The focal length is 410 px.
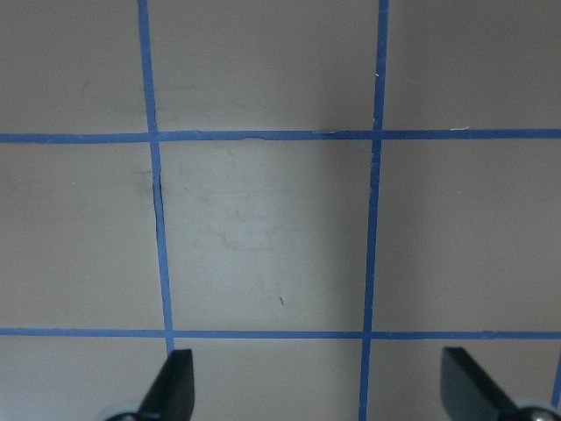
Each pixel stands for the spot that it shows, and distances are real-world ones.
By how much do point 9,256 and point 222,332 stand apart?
0.873 feet

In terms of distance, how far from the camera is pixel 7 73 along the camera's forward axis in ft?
1.392

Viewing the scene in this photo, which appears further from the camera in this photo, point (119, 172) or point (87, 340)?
point (87, 340)

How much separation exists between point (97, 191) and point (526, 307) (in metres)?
0.512

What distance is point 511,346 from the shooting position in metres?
0.489

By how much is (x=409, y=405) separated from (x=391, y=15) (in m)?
0.458

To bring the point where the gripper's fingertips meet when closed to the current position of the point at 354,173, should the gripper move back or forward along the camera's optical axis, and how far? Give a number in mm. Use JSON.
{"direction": "forward", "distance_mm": 282}

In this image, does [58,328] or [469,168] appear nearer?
[469,168]

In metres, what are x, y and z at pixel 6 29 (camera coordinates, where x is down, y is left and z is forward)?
(-0.185, 0.285, 0.413)

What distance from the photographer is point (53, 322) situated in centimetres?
49.5

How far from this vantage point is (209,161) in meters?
0.442

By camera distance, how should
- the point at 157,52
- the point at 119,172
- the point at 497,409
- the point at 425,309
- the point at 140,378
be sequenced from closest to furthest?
the point at 497,409, the point at 157,52, the point at 119,172, the point at 425,309, the point at 140,378

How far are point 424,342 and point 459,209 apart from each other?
168mm

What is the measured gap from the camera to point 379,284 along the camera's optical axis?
0.473 m

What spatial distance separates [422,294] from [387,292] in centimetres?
4.1

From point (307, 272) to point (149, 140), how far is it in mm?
229

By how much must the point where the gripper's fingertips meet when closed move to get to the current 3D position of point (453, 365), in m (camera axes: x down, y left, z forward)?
(-0.007, -0.044, -0.026)

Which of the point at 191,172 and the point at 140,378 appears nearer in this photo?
the point at 191,172

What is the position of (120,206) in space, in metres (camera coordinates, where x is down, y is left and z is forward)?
(-0.004, 0.185, 0.457)

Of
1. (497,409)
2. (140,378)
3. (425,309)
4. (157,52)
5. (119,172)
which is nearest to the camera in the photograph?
(497,409)

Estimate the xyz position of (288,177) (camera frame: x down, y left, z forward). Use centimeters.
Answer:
(-3.5, -0.5, 44.5)

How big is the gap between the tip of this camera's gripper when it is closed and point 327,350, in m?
0.356

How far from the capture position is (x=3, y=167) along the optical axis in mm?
449

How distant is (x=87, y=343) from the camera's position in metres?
0.501

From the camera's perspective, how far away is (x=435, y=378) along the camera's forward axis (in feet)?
1.646

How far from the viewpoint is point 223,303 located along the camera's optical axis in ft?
1.585

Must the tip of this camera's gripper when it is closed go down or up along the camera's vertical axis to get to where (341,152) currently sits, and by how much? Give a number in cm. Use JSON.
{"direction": "up", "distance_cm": 12.1}
